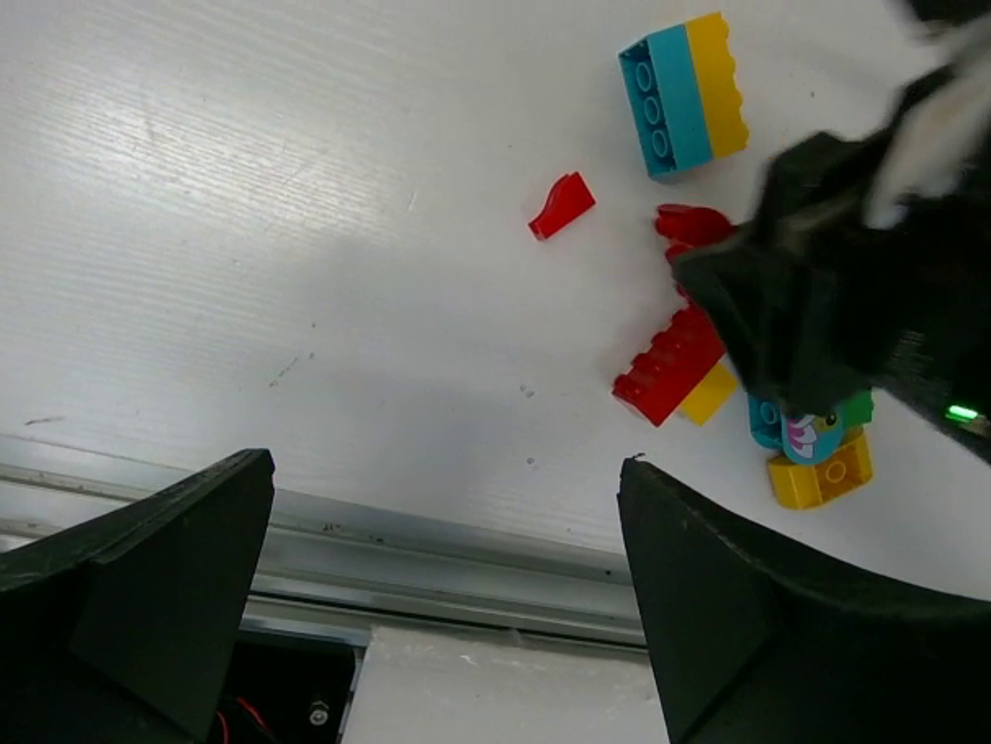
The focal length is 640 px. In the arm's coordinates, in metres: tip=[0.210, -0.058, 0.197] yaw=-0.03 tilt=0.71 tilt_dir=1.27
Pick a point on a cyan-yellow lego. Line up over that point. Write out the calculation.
Cyan-yellow lego: at (681, 72)
Going straight down, the gripper lands at: (376, 356)
Offset right in the picture ≈ 0.141 m
Offset up in the picture ≈ 0.135 m
Picture right, in the arm's axes = (cos(yaw), sin(yaw)) = (cos(-0.03), sin(-0.03)) = (1.000, -0.030)
Picture up, in the arm's axes = (-sin(yaw), cos(yaw)) = (0.030, 1.000)
Move = offset right * picture right + offset up * picture up = 0.141 * (1.000, -0.030) + 0.135 * (0.030, 1.000) = (0.145, 0.131) m
Target = tip + move = (0.210, -0.058) + (0.145, 0.131) = (0.355, 0.073) m
Distance to move = sqrt(0.145^2 + 0.131^2) = 0.195 m
Lined up to begin with (within 0.02 m)? 0.195 >= 0.02, so no
